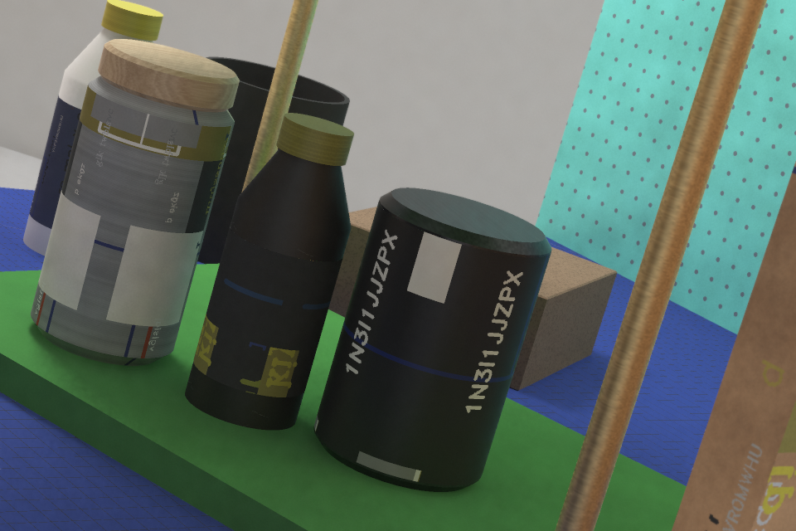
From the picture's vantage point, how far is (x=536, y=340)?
1.07 metres

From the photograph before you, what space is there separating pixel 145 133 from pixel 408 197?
0.11m

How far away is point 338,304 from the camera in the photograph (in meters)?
1.11

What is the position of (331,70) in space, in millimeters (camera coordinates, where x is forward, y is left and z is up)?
(4517, 148, 433)

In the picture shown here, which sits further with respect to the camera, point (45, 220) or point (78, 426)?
point (45, 220)

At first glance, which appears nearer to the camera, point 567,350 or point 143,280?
point 143,280

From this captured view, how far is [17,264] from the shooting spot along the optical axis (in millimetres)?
1038

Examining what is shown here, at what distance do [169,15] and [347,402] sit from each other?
12.495 feet

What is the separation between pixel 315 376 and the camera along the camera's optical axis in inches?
37.19

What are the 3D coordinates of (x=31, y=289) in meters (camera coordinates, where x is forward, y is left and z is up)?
(0.951, 0.171, -0.011)

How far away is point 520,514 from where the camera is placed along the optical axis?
84.0cm

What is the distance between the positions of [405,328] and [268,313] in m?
0.06

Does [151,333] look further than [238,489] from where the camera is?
Yes

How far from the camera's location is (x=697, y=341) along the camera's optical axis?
1.30 m

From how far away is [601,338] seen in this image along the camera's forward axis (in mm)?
1234

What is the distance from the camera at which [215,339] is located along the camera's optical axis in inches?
33.36

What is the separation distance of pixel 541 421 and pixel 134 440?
242mm
